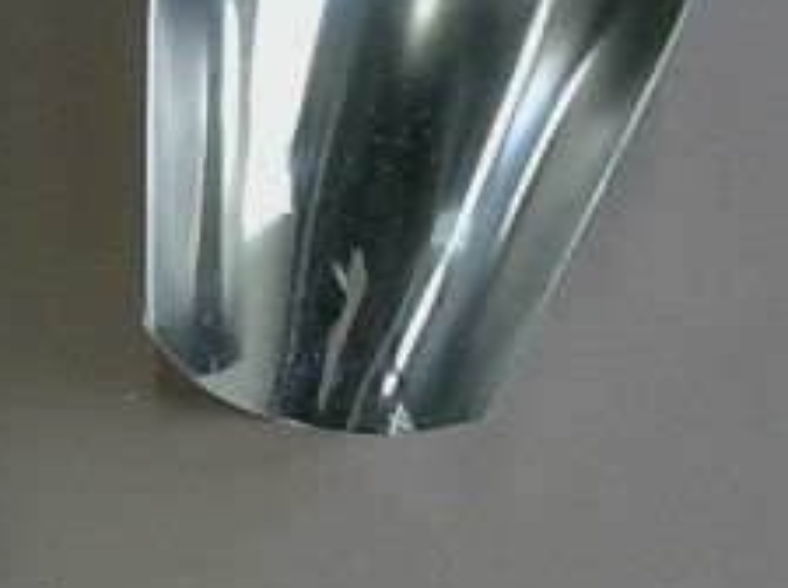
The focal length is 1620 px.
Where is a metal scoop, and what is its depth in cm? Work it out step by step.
Pixel: (425, 54)
Endpoints: (148, 0), (673, 29)
Span in the image = √((673 − 148)² + (29 − 0)²) = 526 px
Real span ≈ 9.5 cm
Depth = focal length × real span ÷ span in the image = 1620 × 9.5 ÷ 526 = 29.3 cm
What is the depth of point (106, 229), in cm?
32.2
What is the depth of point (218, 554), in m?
0.328
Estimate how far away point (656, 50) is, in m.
0.296
